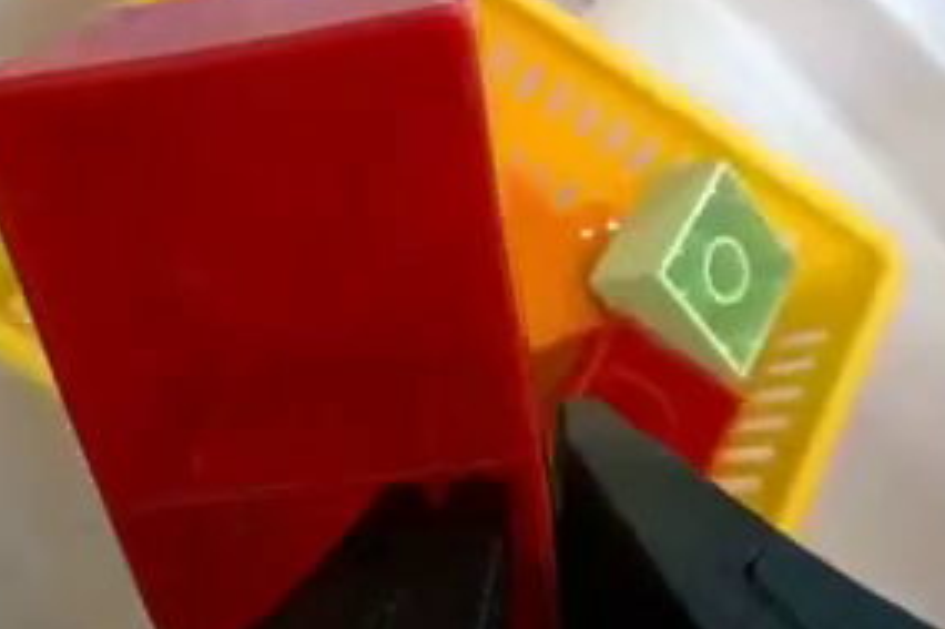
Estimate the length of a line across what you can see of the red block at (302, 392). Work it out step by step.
True span ≈ 3.3 cm
Edges: (74, 426), (525, 359)
Span in the image = √((525 - 74)² + (426 - 359)²) = 456 px
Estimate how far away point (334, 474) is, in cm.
8.1
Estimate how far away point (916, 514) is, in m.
0.266
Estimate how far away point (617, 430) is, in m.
0.096
